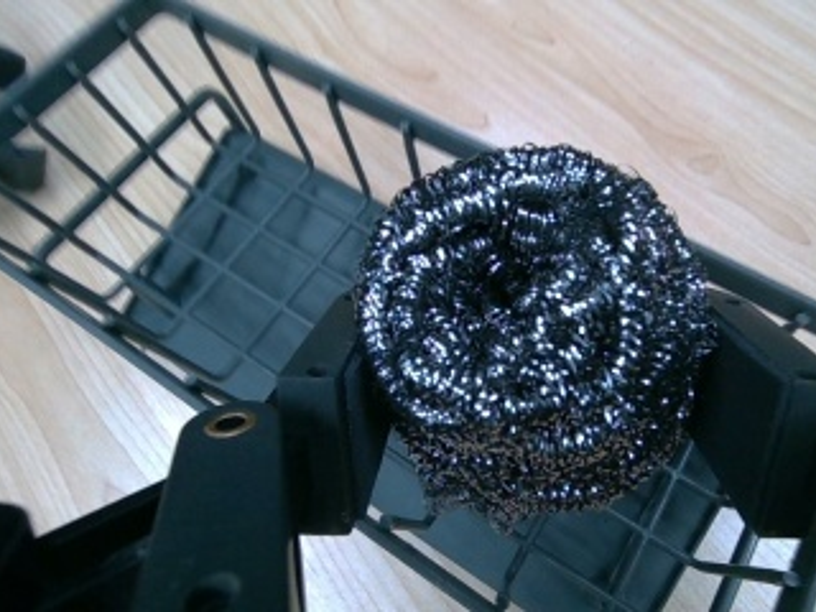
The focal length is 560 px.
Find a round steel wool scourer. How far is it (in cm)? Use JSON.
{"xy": [539, 335], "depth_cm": 7.2}
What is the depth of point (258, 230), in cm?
20.3
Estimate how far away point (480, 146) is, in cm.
14.0
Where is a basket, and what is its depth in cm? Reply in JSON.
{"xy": [187, 238], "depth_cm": 21.4}
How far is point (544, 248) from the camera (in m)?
0.078
